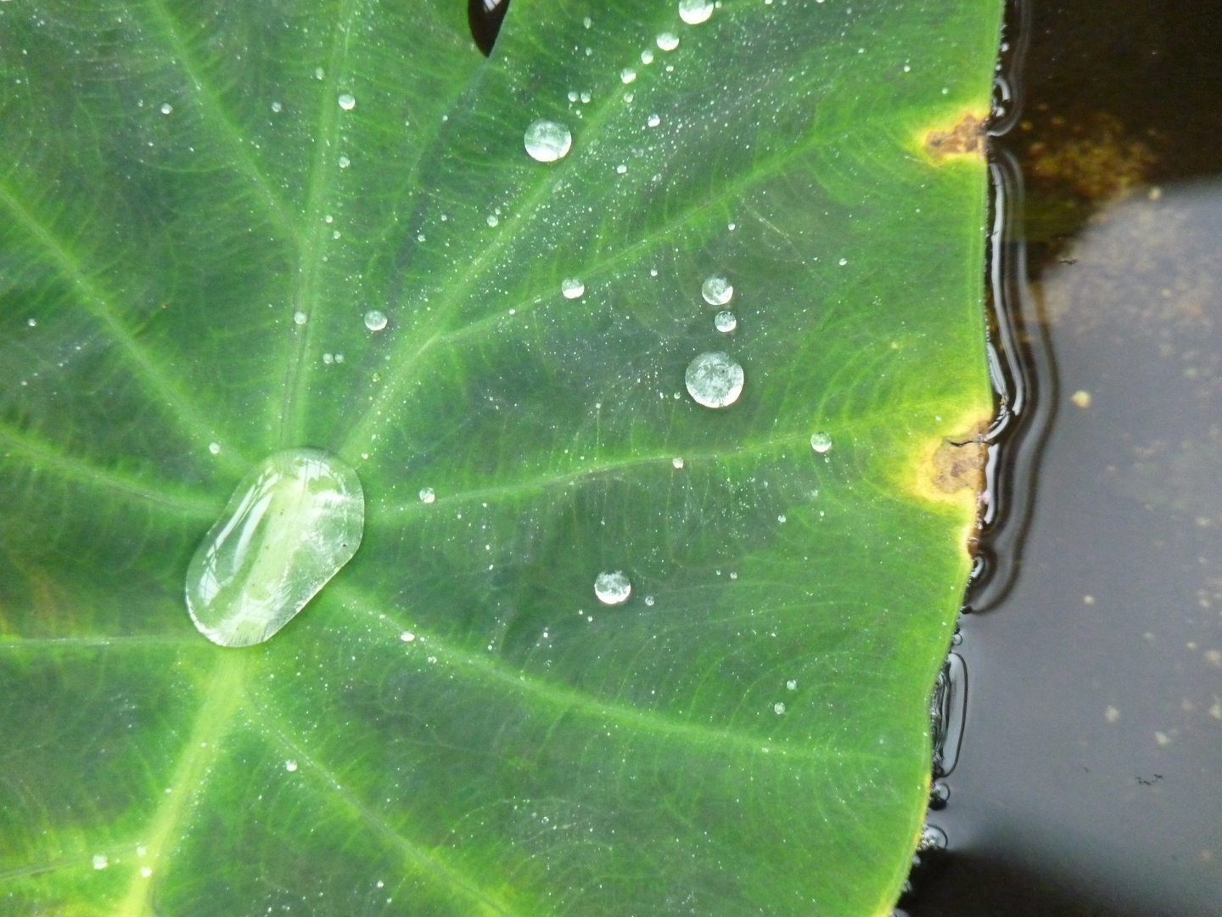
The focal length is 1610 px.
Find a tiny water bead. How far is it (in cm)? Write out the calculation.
Location: (274, 547)
Endpoints: (205, 635), (342, 461)
Size in pixels = sqrt((342 - 205)^2 + (635 - 461)^2) = 221 px
True size ≈ 2.5 cm
Distance from the camera = focal length * true size / size in pixels = 1610 * 2.5 / 221 = 18.2 cm
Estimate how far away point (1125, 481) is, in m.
0.203
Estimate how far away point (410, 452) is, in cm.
18.4
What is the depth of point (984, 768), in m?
0.204
